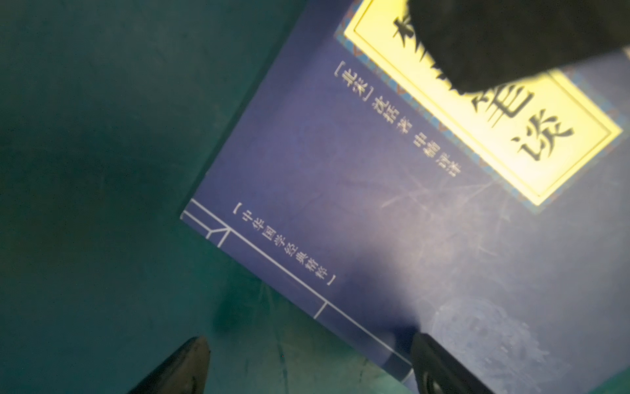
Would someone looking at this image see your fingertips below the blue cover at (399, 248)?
yes
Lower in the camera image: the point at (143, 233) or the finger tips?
the finger tips
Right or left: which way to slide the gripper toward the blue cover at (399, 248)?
right
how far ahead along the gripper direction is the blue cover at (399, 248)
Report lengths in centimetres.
1.2
